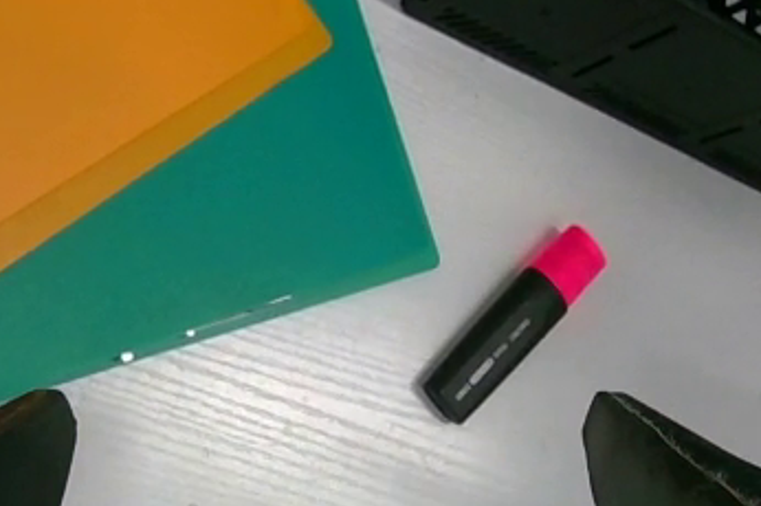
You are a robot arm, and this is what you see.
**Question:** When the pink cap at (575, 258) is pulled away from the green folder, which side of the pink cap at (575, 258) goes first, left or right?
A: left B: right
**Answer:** B

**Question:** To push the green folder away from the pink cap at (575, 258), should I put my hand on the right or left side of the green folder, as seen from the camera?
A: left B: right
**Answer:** B

